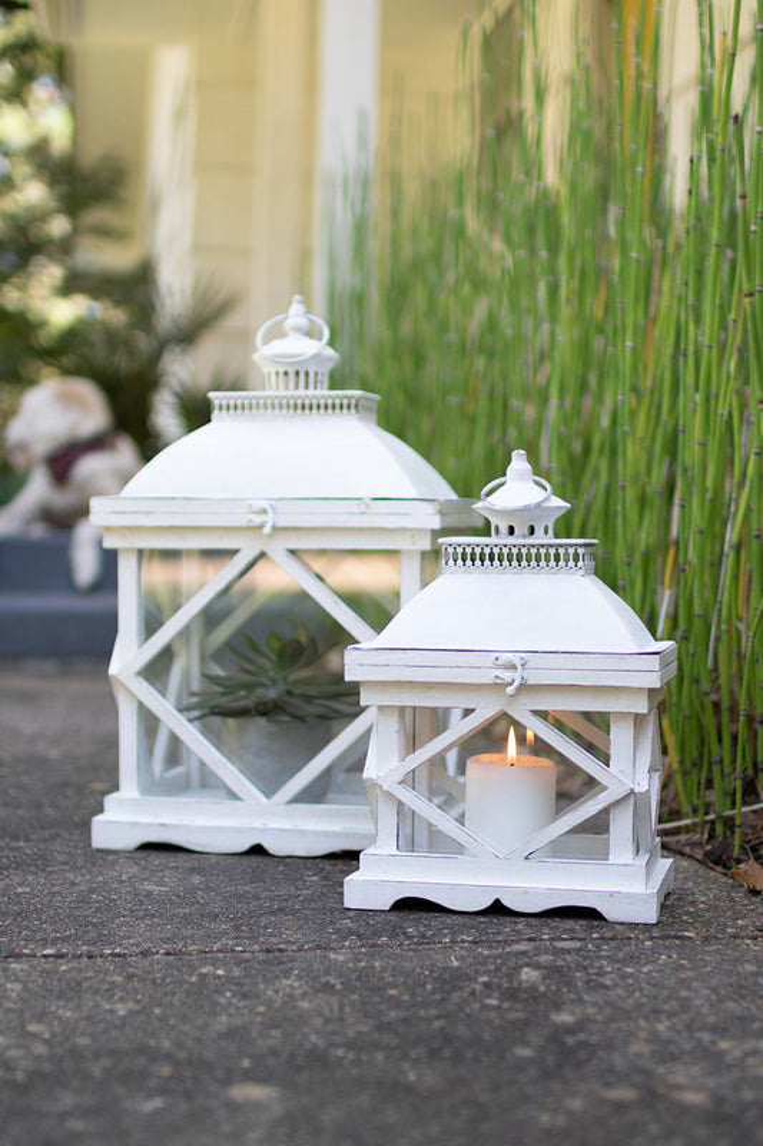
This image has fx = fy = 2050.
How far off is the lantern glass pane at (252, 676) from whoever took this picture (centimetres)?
187.3
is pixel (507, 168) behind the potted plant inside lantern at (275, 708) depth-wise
yes
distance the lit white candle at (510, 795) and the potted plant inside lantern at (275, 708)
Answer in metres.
0.296
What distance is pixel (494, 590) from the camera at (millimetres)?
1643
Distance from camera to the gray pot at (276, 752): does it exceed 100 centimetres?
yes
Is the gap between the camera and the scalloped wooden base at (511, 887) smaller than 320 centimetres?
yes
